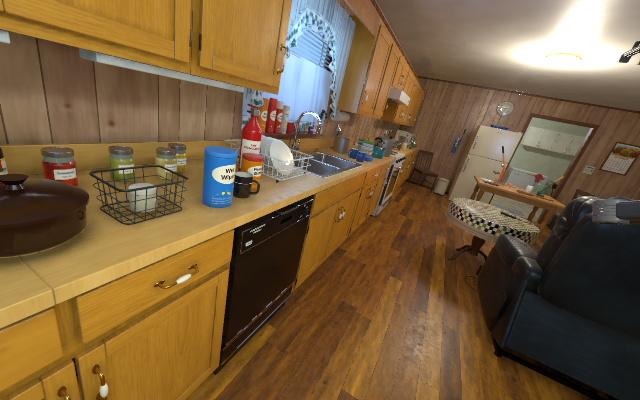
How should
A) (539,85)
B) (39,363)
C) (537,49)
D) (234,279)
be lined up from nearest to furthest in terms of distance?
(39,363), (234,279), (537,49), (539,85)

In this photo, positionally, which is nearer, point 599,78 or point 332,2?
point 332,2

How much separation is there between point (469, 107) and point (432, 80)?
102.5 cm

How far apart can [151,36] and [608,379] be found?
272.6 centimetres

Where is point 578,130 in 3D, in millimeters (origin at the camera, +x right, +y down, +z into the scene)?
(7375, -1983, 7154)

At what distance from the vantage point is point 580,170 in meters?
4.964

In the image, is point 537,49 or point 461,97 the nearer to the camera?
point 537,49

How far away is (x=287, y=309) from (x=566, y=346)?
1738 mm

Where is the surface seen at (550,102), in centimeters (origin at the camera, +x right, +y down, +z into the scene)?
(454.1, -192.1, 493.9)

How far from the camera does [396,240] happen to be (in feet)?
10.198

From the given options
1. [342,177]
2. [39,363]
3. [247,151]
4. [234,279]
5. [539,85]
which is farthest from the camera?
[539,85]

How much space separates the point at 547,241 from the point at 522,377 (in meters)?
0.896

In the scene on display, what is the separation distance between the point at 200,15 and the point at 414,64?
16.496 feet

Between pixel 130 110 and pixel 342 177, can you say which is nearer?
pixel 130 110

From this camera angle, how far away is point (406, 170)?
5.512m

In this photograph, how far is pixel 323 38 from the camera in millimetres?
1889

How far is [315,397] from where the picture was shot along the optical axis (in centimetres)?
124.2

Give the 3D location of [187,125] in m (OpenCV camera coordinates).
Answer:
(-0.669, -0.376, 1.266)

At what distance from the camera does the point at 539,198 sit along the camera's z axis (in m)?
3.616

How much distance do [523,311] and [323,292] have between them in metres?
1.326

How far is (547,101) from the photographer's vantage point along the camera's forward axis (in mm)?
4956

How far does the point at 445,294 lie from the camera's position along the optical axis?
2281 millimetres

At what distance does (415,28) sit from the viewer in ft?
10.133
